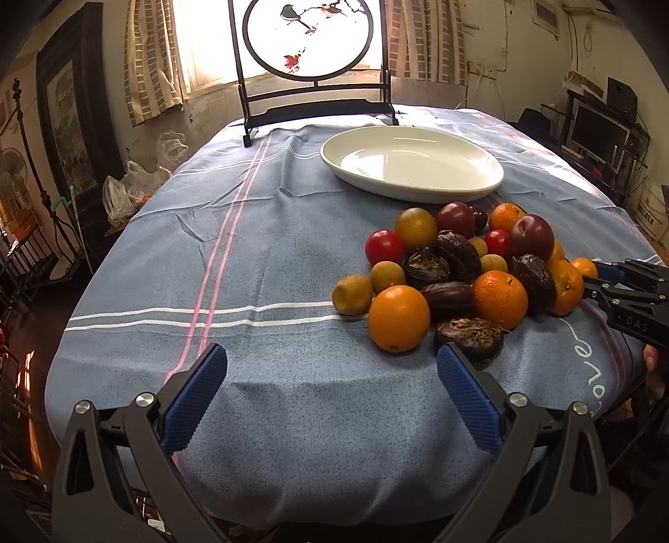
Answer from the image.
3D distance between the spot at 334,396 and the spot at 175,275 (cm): 18.8
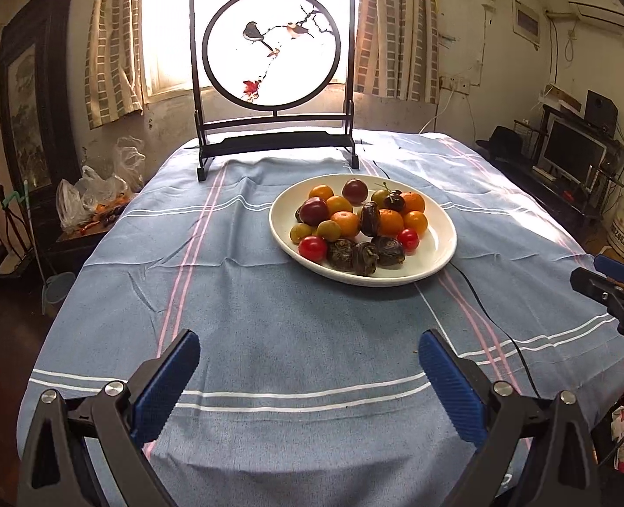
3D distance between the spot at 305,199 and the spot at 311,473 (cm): 36.5
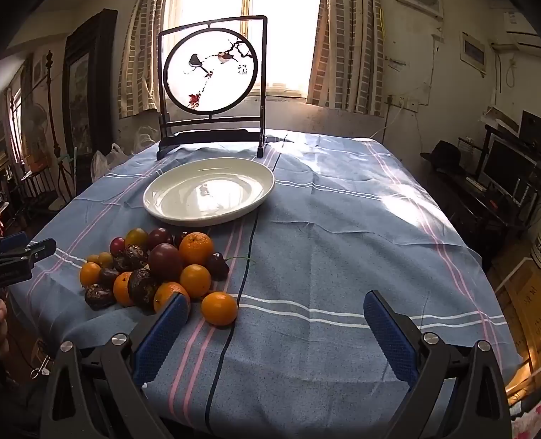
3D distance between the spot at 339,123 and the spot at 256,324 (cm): 131.2
